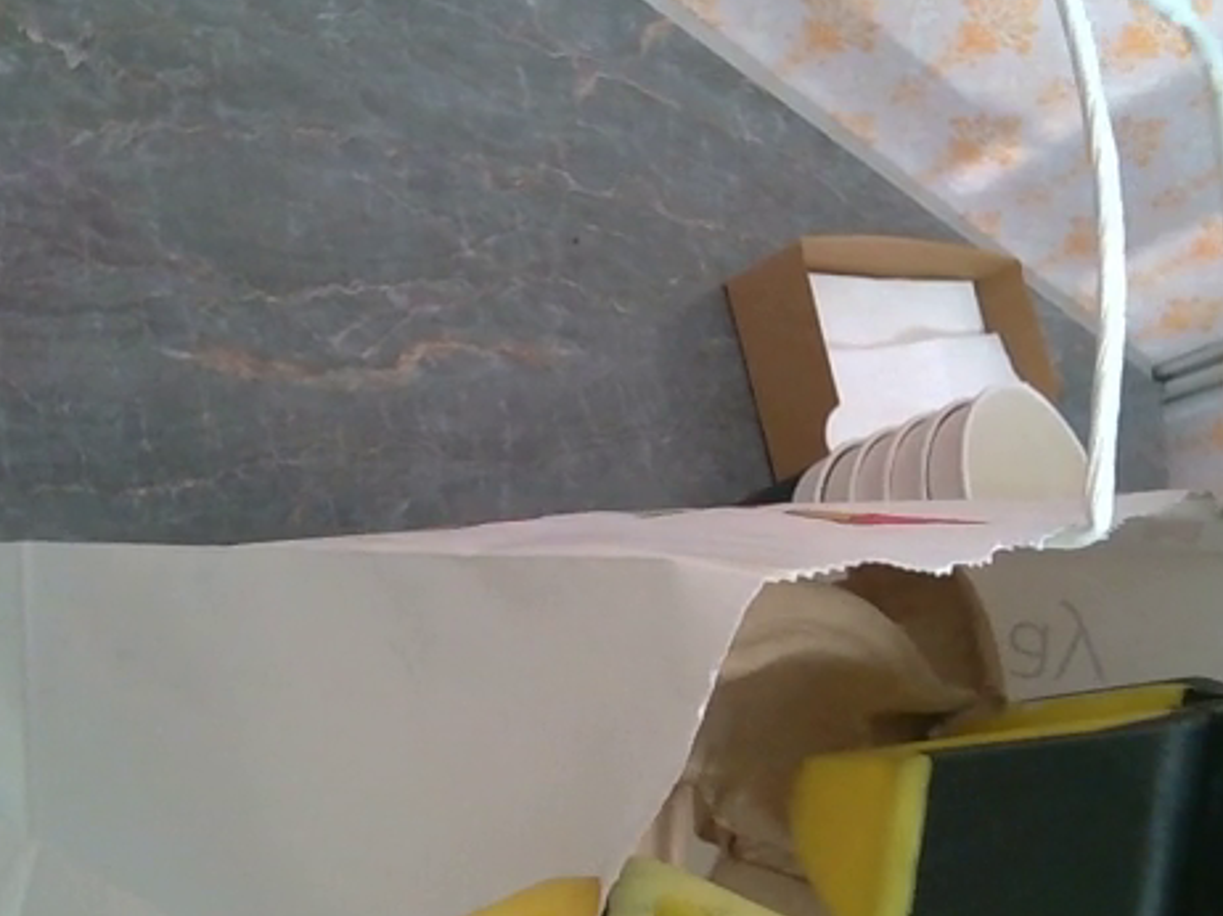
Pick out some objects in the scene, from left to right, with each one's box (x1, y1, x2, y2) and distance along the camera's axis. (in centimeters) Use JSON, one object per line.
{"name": "brown cardboard box", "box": [725, 236, 1059, 479], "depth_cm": 53.3}
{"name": "white paper cup", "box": [884, 413, 937, 500], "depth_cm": 37.1}
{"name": "white paper cup", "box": [927, 384, 1088, 500], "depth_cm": 37.0}

